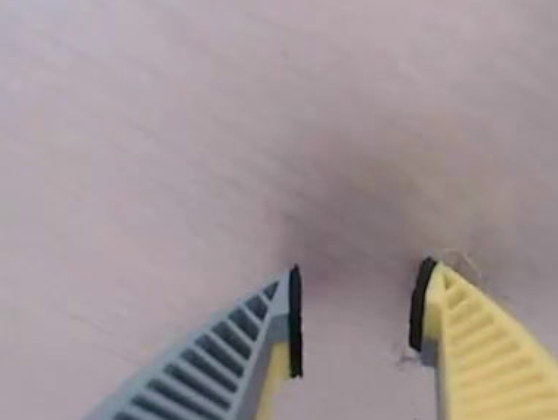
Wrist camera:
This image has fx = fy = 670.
Is pixel <53, 218> nearer to the camera than pixel <321, 374>, or the other way round?
Options: pixel <53, 218> | pixel <321, 374>
-> pixel <53, 218>
From this vantage point, how far off is pixel <350, 163>?
Options: 10.9 cm | 37.4 cm | 5.9 cm | 20.2 cm
-> 10.9 cm
Which of these is closer to the viewer: pixel <92, 197> or pixel <349, 389>?
Options: pixel <349, 389> | pixel <92, 197>
-> pixel <92, 197>
Depth estimate for pixel <375, 139>, please.
Options: 4.9 cm | 10.6 cm
-> 10.6 cm
Tell me the distance from the viewpoint to pixel <328, 405>.
Options: 48.0 cm | 86.9 cm | 26.5 cm | 14.6 cm
-> 14.6 cm
In the actual world, pixel <53, 218> is how far from pixel <321, 374>?
Options: 6.2 cm | 3.2 cm
-> 6.2 cm
